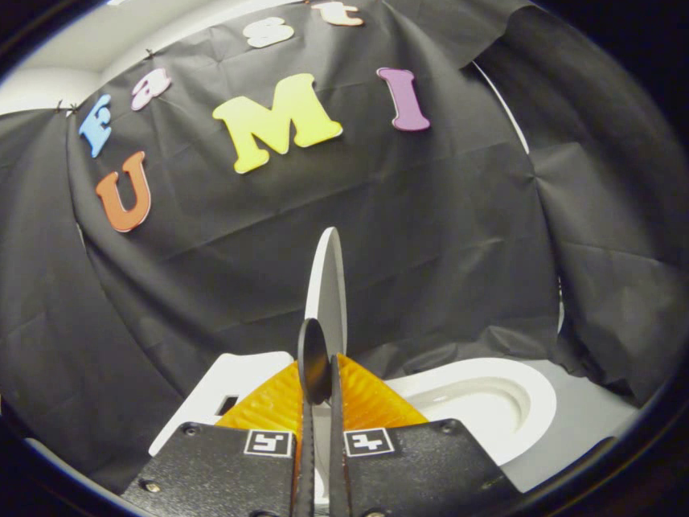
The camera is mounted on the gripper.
Along the camera's viewing axis, the spot at pixel column 484, row 162 is 33.5 in out.
Judging by eye, the spot at pixel column 171, row 409 is 37.0 in from the camera.
The distance from the camera to the spot at pixel column 383, row 167 is 35.4 in.
